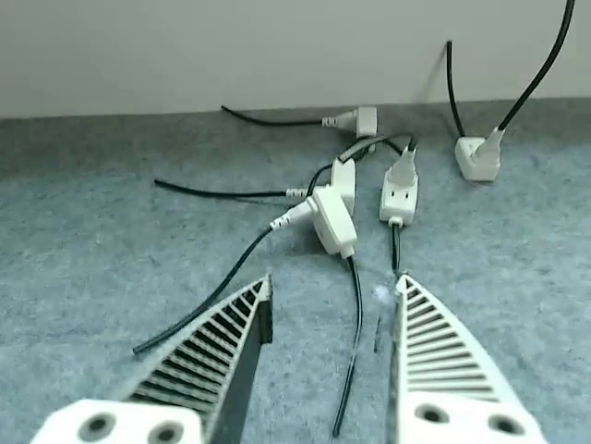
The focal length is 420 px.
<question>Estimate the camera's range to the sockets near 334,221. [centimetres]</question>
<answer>35.5 centimetres</answer>
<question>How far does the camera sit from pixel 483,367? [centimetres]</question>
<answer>8.8 centimetres</answer>
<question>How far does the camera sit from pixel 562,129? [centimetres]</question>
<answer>50.9 centimetres</answer>
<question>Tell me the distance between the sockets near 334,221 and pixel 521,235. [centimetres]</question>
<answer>18.1 centimetres</answer>
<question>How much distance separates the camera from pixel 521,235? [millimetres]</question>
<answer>390 millimetres</answer>
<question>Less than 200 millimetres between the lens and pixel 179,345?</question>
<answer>yes</answer>
